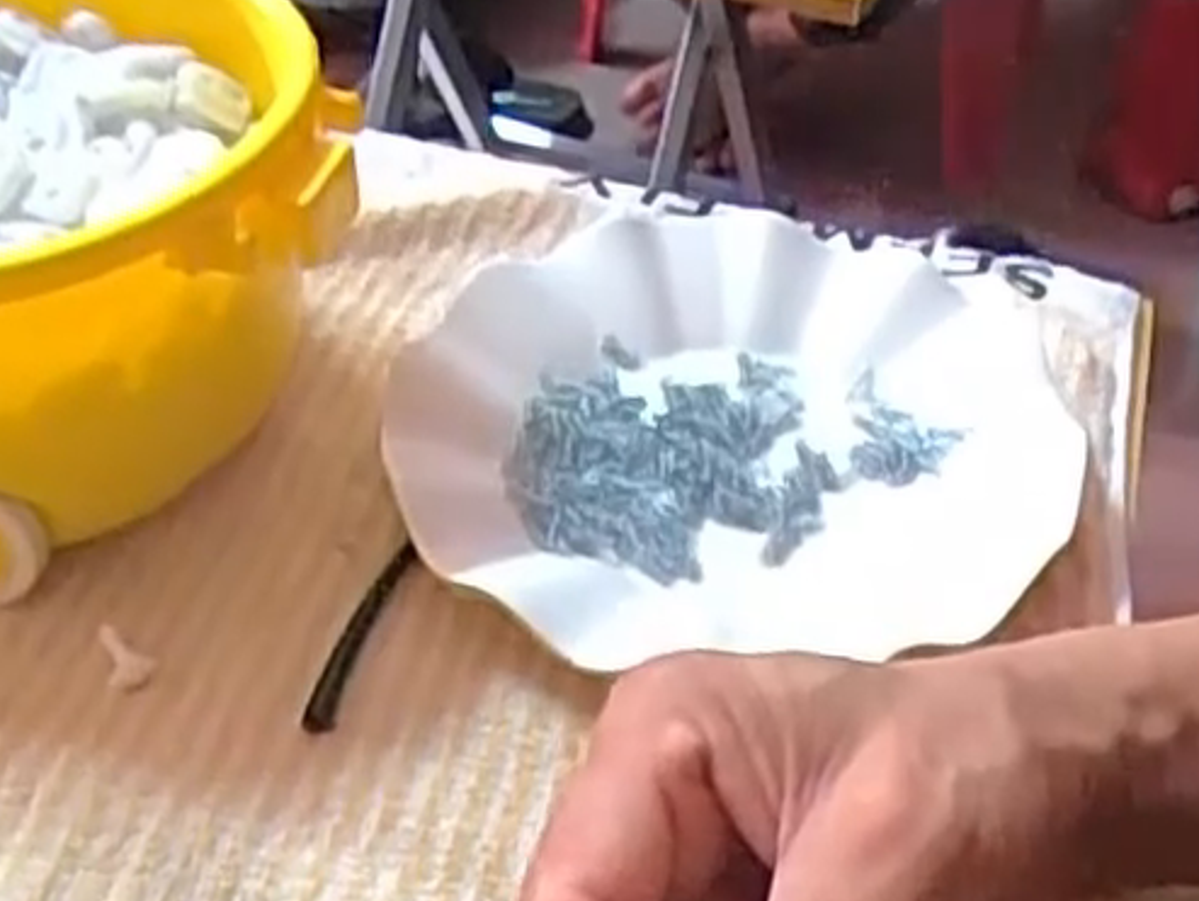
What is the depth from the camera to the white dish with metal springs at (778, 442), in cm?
46.1
